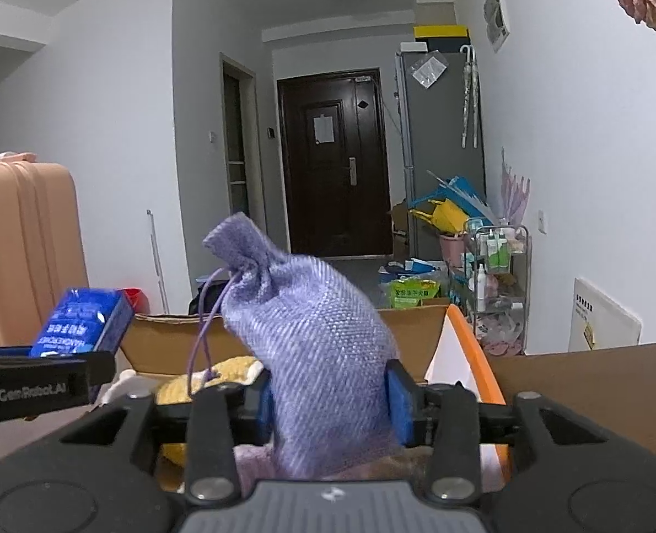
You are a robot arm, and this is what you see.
I need the actual distance from the purple drawstring pouch @ <317, 331> to point <163, 196>, not the on-screen one. -> 2.72 m.
What's the camera depth reading for point <134, 175>? -> 2.56 m.
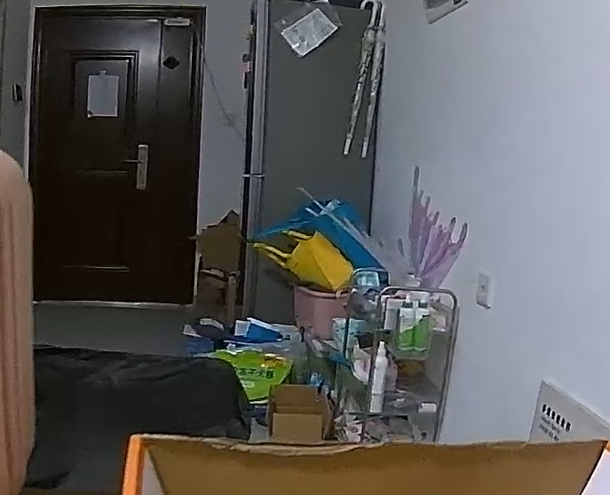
I need the actual distance from point <154, 129> to point <341, 373>, not the on-screen one. -> 2.85 m.
What's the camera depth reading for point <341, 373>? -> 2.23 m.
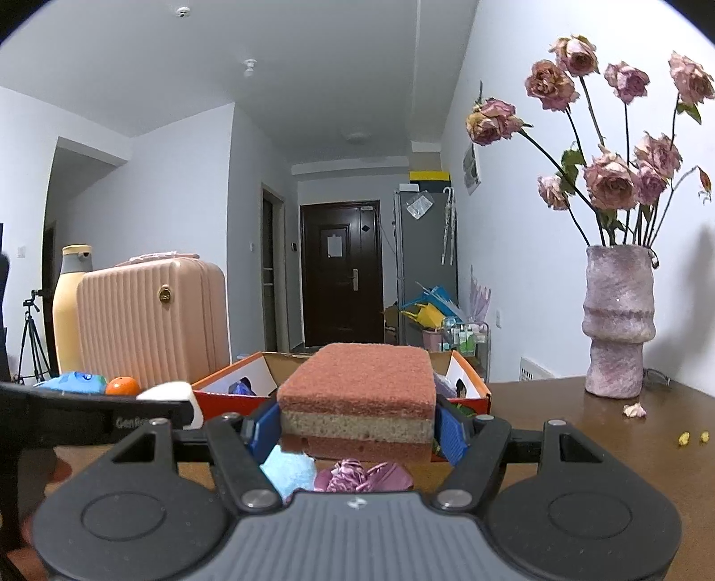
I need the actual distance from the layered sponge @ <358, 402> to point <342, 127>, not the on-screen one. -> 3.92 m.
What's the camera depth reading for the layered sponge @ <358, 402>? -> 0.12 m.
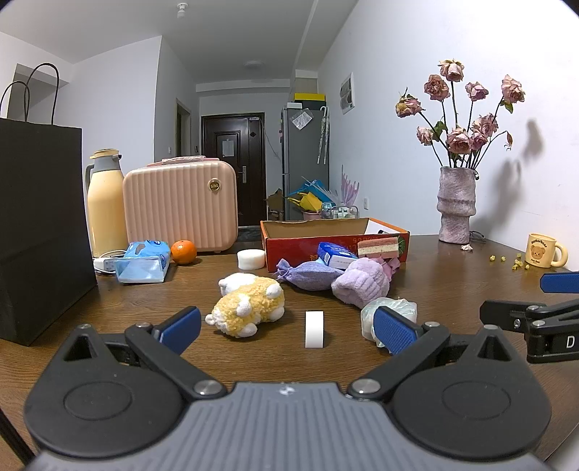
I need the actual distance from the yellow plush @ <246, 306> to point <469, 171>, not the on-screen one. -> 0.76 m.
What's the camera depth reading for the yellow plush @ <246, 306>? -> 0.31 m.
